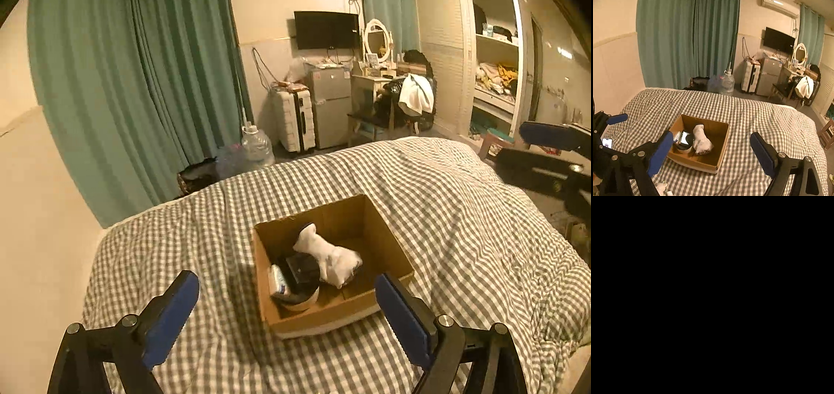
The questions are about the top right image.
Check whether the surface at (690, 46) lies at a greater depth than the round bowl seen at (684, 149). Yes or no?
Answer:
Yes.
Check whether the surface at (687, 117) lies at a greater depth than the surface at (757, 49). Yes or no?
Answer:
No.
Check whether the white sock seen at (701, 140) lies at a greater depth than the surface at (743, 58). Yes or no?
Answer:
No.
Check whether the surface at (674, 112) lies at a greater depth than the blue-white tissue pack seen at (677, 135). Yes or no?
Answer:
Yes.
